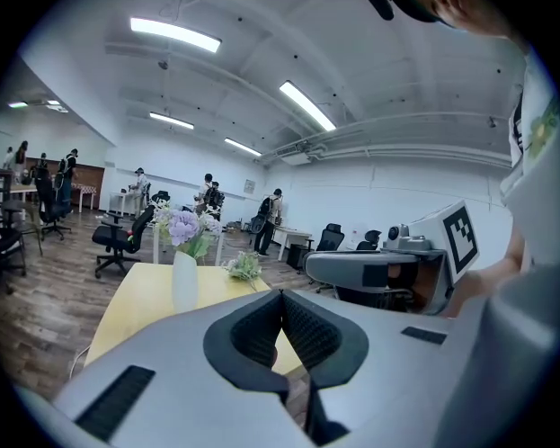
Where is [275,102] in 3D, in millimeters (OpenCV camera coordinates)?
(-105, -2903, 2608)

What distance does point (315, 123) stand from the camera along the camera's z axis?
10.770 ft

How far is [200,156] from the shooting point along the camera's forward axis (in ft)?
15.07

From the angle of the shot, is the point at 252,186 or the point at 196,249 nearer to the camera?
the point at 196,249

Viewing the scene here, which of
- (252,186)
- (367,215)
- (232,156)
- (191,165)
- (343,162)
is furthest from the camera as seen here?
(252,186)

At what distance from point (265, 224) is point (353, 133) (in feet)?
11.19

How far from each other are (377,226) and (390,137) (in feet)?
7.35

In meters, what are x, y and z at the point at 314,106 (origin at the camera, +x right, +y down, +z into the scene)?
(0.596, -2.047, 1.908)

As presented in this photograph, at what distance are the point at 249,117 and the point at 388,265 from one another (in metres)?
4.72

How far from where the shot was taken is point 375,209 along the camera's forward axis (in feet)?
9.46

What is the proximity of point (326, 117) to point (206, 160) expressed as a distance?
4.67m

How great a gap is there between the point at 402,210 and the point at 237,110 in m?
4.94

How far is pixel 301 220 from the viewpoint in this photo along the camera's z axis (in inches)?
177.65

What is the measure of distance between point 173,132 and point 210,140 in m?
1.46

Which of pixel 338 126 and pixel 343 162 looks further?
pixel 343 162

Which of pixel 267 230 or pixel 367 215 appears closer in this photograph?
pixel 367 215

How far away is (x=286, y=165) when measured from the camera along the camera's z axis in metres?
5.62

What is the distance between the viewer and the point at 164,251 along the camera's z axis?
2.16 metres

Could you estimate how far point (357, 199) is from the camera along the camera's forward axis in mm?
3256

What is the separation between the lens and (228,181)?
5.54 m

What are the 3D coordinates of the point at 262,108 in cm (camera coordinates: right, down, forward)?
(-45.5, -310.0, 299.8)

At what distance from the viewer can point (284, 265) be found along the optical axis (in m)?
3.26

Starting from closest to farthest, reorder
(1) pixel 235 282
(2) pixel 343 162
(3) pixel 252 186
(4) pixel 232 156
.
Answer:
(1) pixel 235 282 → (2) pixel 343 162 → (4) pixel 232 156 → (3) pixel 252 186
